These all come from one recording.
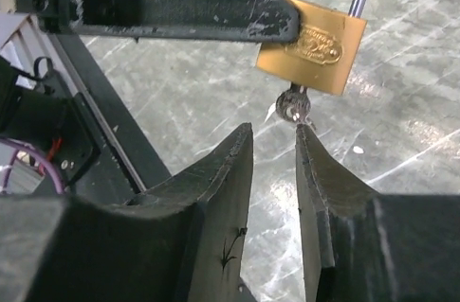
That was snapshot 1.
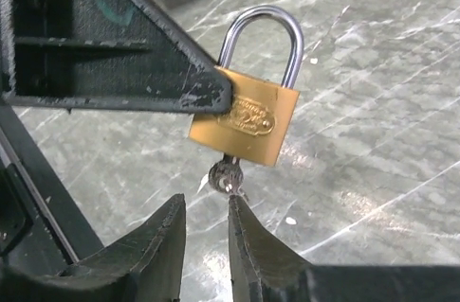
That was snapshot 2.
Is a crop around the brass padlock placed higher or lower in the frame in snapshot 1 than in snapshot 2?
higher
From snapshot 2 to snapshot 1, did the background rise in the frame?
yes
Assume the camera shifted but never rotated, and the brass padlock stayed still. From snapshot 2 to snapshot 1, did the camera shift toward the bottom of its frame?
yes
